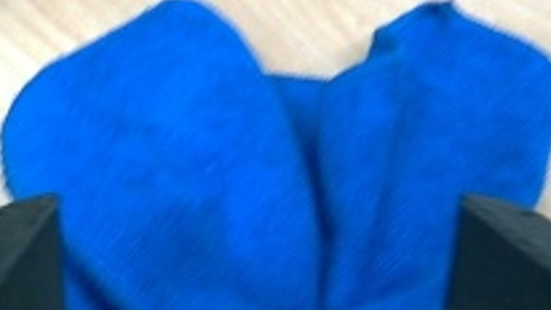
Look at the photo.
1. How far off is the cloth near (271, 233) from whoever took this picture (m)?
0.194m
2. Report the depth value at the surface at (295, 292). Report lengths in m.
0.183m
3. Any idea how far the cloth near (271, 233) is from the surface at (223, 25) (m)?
0.095m
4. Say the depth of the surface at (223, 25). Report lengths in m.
0.242m
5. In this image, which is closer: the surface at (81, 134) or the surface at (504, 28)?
The surface at (81, 134)
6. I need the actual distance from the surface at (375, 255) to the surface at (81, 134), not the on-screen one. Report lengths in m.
0.112m
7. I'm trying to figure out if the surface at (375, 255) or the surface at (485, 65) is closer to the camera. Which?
The surface at (375, 255)
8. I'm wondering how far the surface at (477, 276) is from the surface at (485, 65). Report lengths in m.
0.178m
